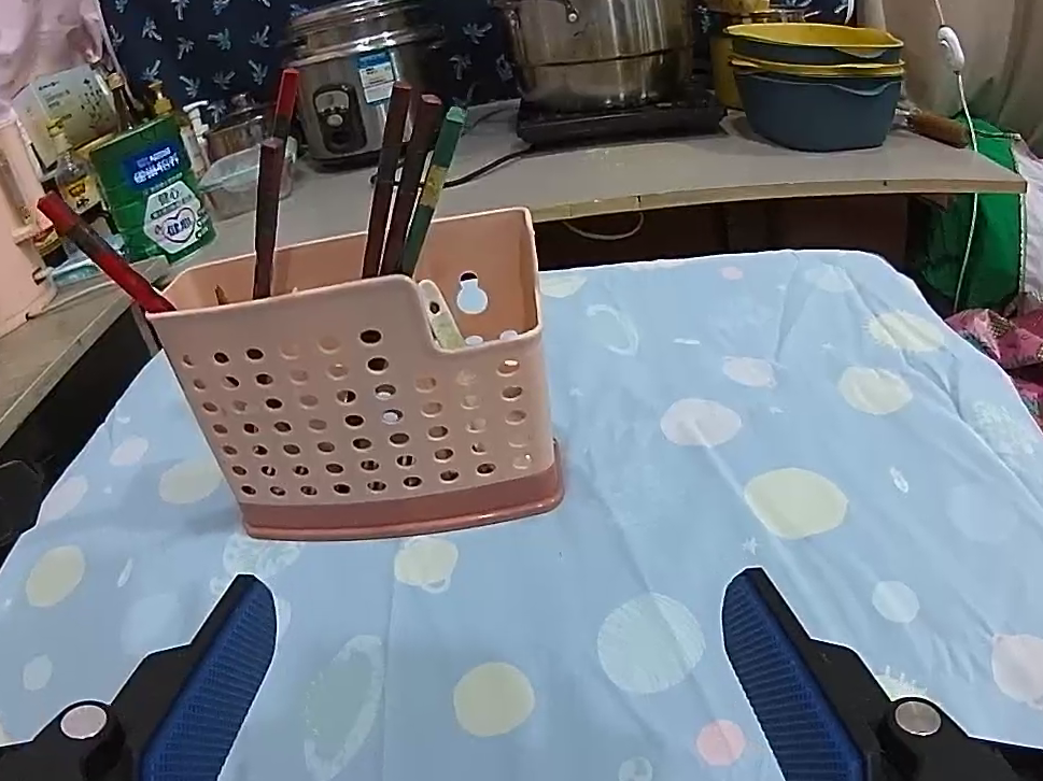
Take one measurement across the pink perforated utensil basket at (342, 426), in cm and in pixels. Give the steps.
Actual size: about 16.0 cm
Edges: (335, 238), (380, 536)
Apparent size = sqrt((380 - 335)^2 + (536 - 238)^2) = 301 px
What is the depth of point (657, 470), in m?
0.358
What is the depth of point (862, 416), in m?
0.362
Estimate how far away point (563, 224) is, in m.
0.690
